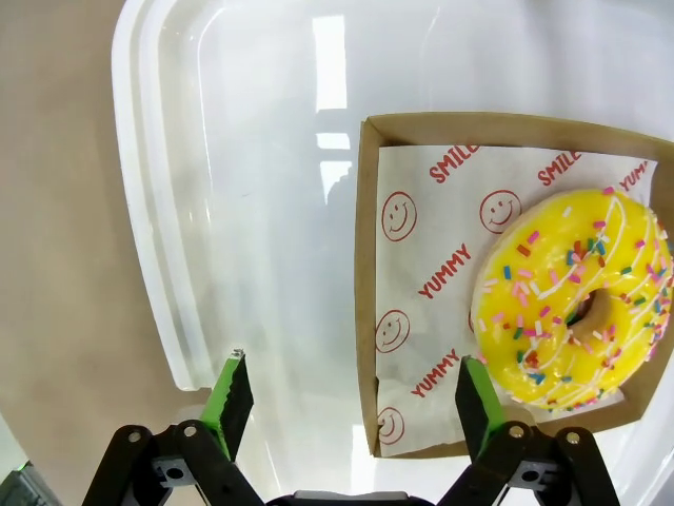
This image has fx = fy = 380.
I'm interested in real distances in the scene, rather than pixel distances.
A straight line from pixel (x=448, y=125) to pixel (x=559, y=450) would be 0.105m long.
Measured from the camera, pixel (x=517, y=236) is 0.123m away.
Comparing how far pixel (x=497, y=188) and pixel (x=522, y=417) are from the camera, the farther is pixel (x=497, y=188).
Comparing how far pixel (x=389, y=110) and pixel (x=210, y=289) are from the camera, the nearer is pixel (x=389, y=110).
